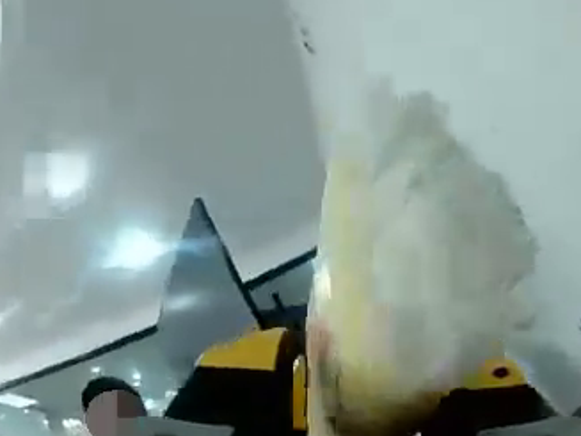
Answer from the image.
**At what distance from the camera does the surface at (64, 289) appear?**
215.9 cm

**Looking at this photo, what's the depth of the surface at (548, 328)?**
75.7 cm

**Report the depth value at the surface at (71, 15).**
111.4 cm

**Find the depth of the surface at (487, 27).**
49.8 cm

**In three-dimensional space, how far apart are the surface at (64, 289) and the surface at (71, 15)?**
173.5 cm

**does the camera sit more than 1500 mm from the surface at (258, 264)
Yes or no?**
Yes

